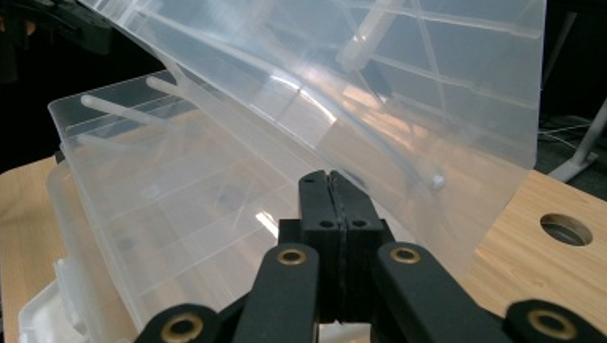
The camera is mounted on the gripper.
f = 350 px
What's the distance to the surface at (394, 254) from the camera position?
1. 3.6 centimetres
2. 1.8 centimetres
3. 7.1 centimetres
3.
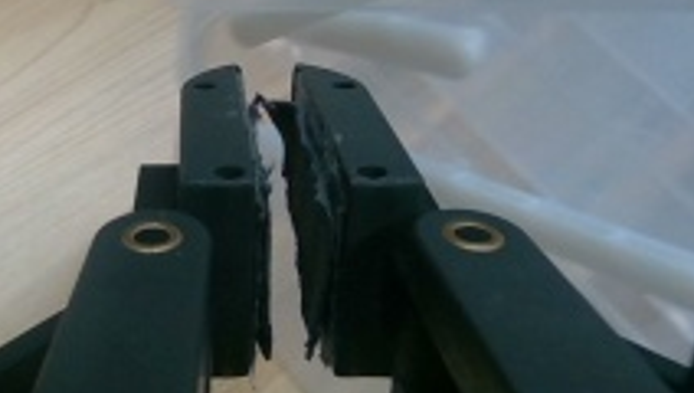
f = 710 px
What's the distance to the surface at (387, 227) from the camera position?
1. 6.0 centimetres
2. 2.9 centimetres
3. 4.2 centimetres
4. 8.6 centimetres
4.
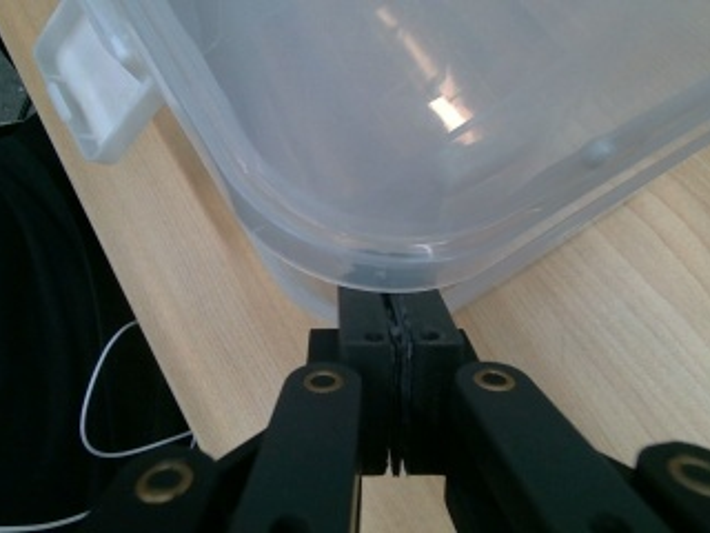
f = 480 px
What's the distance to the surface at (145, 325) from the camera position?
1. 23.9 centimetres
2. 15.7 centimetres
1.
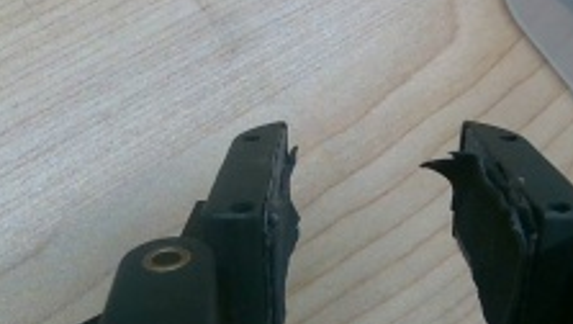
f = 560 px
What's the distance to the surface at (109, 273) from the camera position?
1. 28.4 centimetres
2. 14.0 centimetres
2.
